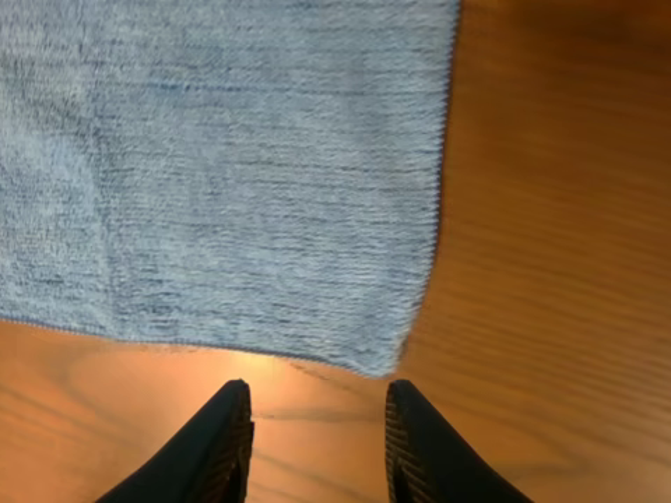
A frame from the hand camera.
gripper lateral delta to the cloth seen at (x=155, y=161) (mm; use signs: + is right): -70
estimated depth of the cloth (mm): 198
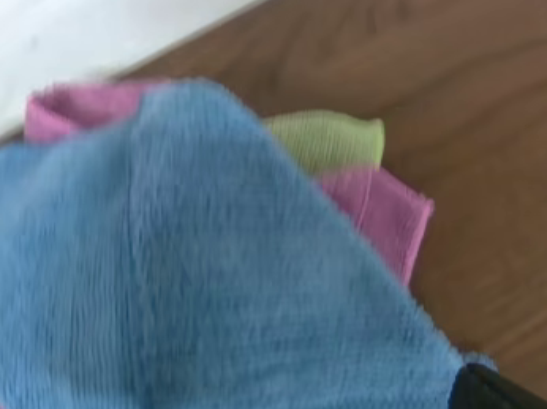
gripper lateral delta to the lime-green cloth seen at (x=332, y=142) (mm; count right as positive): +52
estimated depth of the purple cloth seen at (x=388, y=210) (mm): 222
